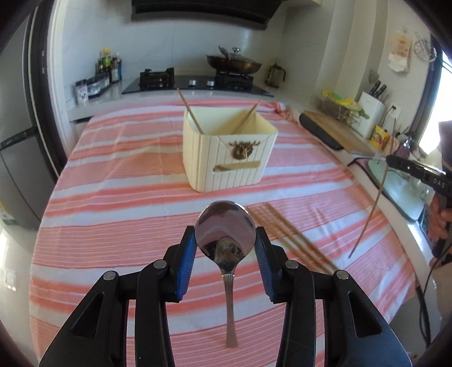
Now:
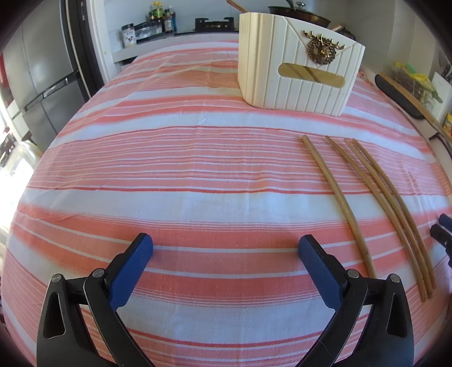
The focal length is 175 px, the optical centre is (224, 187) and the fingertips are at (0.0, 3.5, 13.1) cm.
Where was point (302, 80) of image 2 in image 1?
[229, 171]
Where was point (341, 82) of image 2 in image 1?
[257, 164]
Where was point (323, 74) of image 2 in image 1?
[243, 163]
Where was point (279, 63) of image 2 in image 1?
[213, 166]
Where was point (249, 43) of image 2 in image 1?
[191, 150]
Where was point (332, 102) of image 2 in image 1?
[251, 176]
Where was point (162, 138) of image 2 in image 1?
[146, 227]
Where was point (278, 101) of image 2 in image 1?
[214, 186]
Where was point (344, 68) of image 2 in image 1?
[259, 154]
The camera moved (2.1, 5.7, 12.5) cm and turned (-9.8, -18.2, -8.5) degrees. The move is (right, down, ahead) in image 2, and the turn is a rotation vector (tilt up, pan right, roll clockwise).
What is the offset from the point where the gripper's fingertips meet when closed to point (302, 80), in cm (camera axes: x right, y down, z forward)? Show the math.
Same point in image 1: (229, 171)
Lens distortion: too large to triangulate
Estimated depth ≈ 16.6 cm
Right of the camera ≈ 9.4 cm
Down from the camera ≈ -12.8 cm
Offset = (right, down, depth) - fingertips = (9.4, -12.8, 16.6) - (0.0, 3.5, 13.1) = (9.4, -16.3, 3.5) cm
Would closing now pinch that exact spot? no
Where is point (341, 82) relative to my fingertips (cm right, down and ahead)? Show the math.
Same point in image 1: (257, 164)
Lens distortion: too large to triangulate
Estimated depth ≈ 15.8 cm
Right of the camera ≈ 15.3 cm
Down from the camera ≈ -13.7 cm
Offset = (right, down, depth) - fingertips = (15.3, -13.7, 15.8) - (0.0, 3.5, 13.1) = (15.3, -17.2, 2.7) cm
Would closing now pinch that exact spot? no
